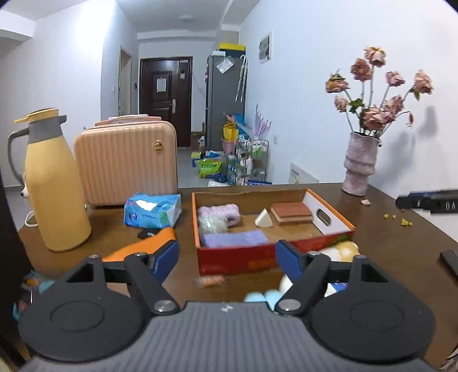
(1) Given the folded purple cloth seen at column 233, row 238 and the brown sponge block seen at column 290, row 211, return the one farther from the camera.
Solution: The brown sponge block.
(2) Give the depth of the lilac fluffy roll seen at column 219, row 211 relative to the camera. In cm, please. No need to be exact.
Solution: 52 cm.
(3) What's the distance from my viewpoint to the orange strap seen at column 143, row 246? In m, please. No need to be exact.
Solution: 0.43 m.
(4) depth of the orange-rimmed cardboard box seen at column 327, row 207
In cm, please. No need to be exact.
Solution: 50 cm.
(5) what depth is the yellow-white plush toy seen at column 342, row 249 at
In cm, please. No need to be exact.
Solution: 36 cm.
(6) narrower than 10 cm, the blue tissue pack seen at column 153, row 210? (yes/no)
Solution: Yes.
